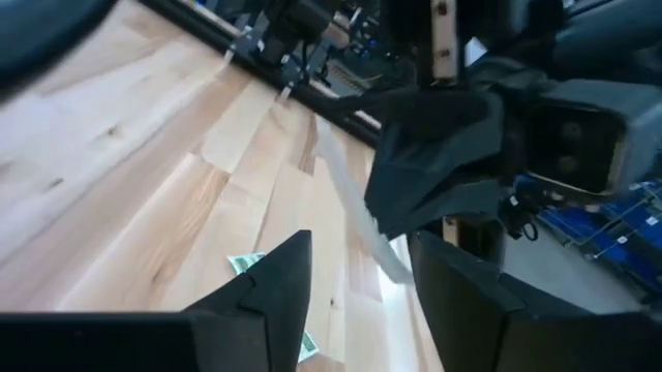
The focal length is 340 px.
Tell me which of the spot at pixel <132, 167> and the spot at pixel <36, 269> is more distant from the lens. The spot at pixel <132, 167>.
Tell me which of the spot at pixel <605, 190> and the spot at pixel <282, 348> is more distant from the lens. The spot at pixel <605, 190>.
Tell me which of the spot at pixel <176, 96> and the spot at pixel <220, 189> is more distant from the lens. The spot at pixel <176, 96>.
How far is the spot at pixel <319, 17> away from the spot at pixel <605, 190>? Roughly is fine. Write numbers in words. Forty-eight centimetres.
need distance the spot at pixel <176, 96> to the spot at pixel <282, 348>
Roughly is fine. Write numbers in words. Thirty-seven centimetres.
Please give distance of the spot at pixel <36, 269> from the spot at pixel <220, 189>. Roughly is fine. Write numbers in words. Fifteen centimetres.
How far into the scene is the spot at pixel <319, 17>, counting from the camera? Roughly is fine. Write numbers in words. Fifty-two centimetres.
